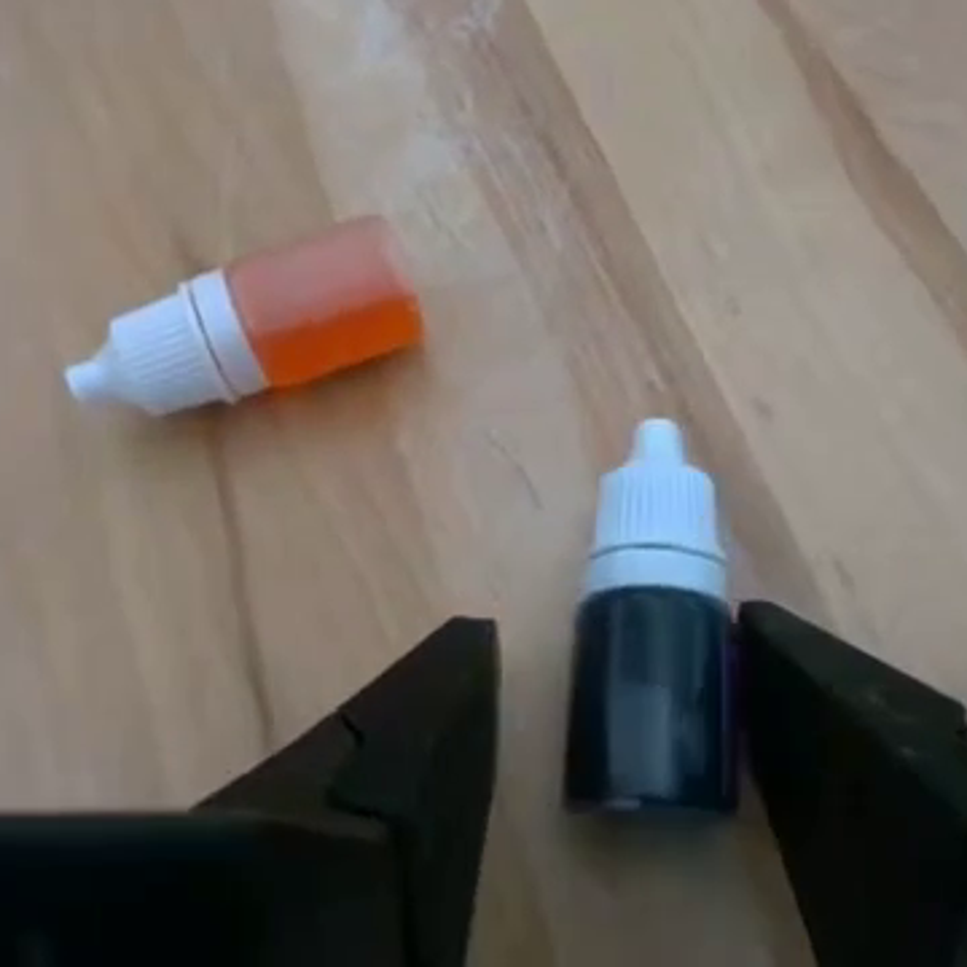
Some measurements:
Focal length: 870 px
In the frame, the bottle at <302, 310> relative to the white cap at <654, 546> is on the left.
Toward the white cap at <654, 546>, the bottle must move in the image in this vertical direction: down.
